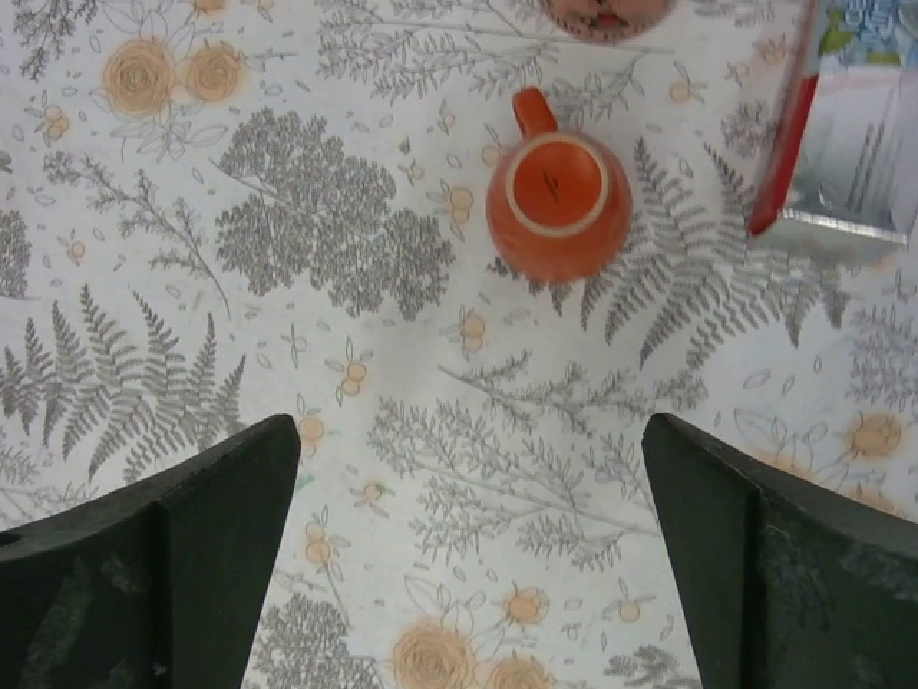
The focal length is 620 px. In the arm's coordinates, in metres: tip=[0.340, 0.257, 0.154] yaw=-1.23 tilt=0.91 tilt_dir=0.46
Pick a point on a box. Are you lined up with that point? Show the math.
Box: at (879, 49)
Going straight down, the gripper lands at: (521, 398)
Error right in the image ~ 0.138 m
Error up in the image ~ 0.129 m
Image right, in the arm's axes = (cos(yaw), sin(yaw)) = (cos(-1.23), sin(-1.23)) = (0.334, -0.942)
Image up, in the arm's axes = (-sin(yaw), cos(yaw)) = (0.942, 0.334)
Move = error right * image right + error up * image up = 0.138 * (0.334, -0.942) + 0.129 * (0.942, 0.334) = (0.168, -0.087) m
Goal = tip + move = (0.340, 0.257) + (0.168, -0.087) = (0.508, 0.170) m
Distance to move = sqrt(0.168**2 + (-0.087)**2) = 0.189 m
Lined up (within 0.02 m)? 0.189 >= 0.02, so no
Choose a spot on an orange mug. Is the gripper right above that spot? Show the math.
Orange mug: at (558, 204)
Going straight down, the gripper lands at: (521, 398)
Error right in the image ~ 0.020 m
Error up in the image ~ 0.075 m
Image right, in the arm's axes = (cos(yaw), sin(yaw)) = (cos(-1.23), sin(-1.23)) = (0.334, -0.942)
Image up, in the arm's axes = (-sin(yaw), cos(yaw)) = (0.942, 0.334)
Move = error right * image right + error up * image up = 0.020 * (0.334, -0.942) + 0.075 * (0.942, 0.334) = (0.077, 0.006) m
Goal = tip + move = (0.340, 0.257) + (0.077, 0.006) = (0.417, 0.263) m
Distance to move = sqrt(0.077**2 + 0.006**2) = 0.077 m
Lined up (within 0.02 m)? 0.077 >= 0.02, so no
